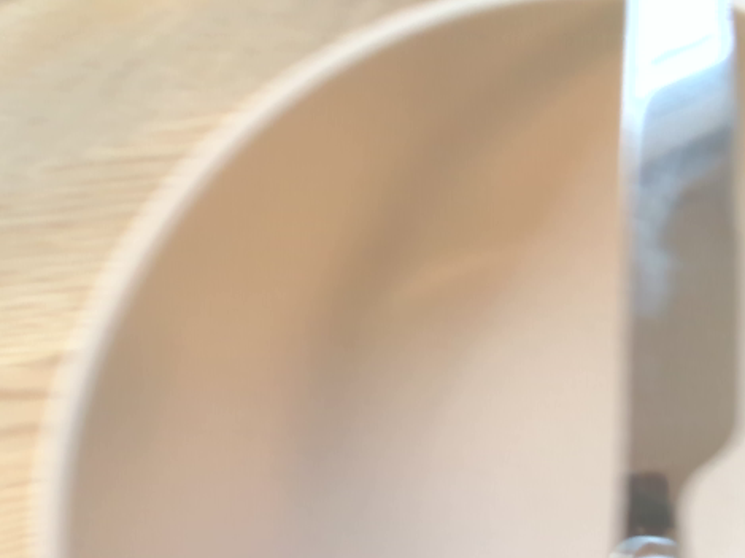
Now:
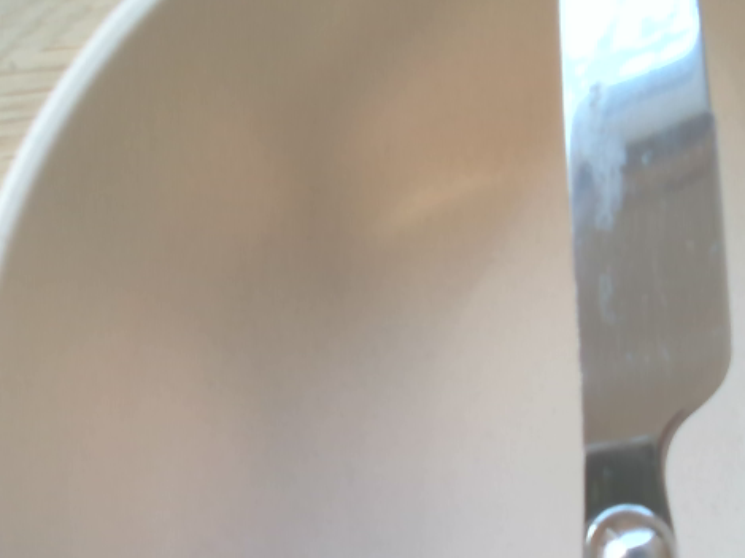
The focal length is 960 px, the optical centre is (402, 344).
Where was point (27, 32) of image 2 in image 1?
[97, 133]
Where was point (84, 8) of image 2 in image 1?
[147, 114]
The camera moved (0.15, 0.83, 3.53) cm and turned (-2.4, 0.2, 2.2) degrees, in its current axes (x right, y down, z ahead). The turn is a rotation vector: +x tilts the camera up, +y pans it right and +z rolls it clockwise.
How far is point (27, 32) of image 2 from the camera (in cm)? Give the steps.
Same point in image 1: (97, 133)
Lens distortion: small
Corrected for the turn = (97, 133) rotated by (2.4, -0.2, -2.2) degrees = (82, 102)
Shift in y = 102 - 32 = 70 px
Pixels from centre = 102 - 344 = -242 px
Depth = (focal length * move down - pixels from centre * move ahead) / shift = (960 * 0.83 - (-242) * 3.53) / 70 = (796.8 - (-854.26)) / 70 = 1651.06 / 70 = 23.6 cm
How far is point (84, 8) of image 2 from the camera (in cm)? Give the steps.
Same point in image 1: (147, 114)
Lens distortion: small
Corrected for the turn = (147, 114) rotated by (2.4, -0.2, -2.2) degrees = (131, 81)
Shift in y = 81 - 8 = 73 px
Pixels from centre = 81 - 344 = -263 px
Depth = (focal length * move down - pixels from centre * move ahead) / shift = (960 * 0.83 - (-263) * 3.53) / 73 = (796.8 - (-928.39)) / 73 = 1725.19 / 73 = 23.6 cm
